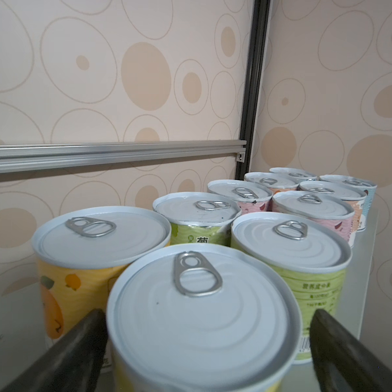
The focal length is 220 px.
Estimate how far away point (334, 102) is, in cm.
50.2
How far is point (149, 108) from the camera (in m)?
0.426
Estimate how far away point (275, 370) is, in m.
0.065
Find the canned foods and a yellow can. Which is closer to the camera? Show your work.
Canned foods: at (288, 244), depth ~ 14.0 cm
Yellow can: at (203, 322), depth ~ 7.8 cm
Compare the depths: 7.8 < 14.0
Answer: yellow can
